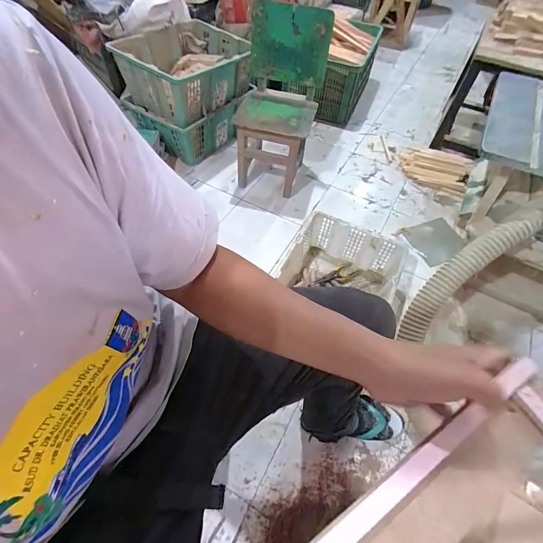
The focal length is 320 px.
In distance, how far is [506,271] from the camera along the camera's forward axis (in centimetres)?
117.6

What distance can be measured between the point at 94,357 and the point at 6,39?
0.735 ft

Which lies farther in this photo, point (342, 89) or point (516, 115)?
point (342, 89)

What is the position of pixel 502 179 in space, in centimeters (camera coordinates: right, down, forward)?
(64.5, -25.8, 88.2)

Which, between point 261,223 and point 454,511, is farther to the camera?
point 261,223

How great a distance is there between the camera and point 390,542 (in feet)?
0.822

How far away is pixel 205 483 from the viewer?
386mm

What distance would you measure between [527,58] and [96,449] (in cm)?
186.0

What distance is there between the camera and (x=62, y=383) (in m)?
0.254

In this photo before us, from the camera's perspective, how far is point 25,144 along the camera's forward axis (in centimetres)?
19.1

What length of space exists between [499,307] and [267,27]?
135.3 cm

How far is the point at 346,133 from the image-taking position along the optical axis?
171.9cm

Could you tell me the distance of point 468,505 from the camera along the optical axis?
26.4 centimetres

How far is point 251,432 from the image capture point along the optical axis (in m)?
0.877

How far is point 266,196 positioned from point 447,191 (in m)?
0.840

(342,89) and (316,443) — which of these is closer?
(316,443)

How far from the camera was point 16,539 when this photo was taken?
24.3 centimetres

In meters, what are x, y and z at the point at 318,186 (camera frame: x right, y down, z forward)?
(0.216, -0.396, 1.465)

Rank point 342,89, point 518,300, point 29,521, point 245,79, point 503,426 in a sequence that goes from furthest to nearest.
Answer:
1. point 342,89
2. point 245,79
3. point 518,300
4. point 503,426
5. point 29,521

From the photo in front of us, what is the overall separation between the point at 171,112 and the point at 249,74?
39.6 centimetres

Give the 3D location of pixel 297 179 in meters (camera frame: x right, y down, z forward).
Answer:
(0.120, -0.431, 1.481)

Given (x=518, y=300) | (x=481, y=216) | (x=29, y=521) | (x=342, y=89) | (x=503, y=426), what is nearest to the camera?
(x=29, y=521)

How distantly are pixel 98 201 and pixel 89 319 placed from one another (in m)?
0.094
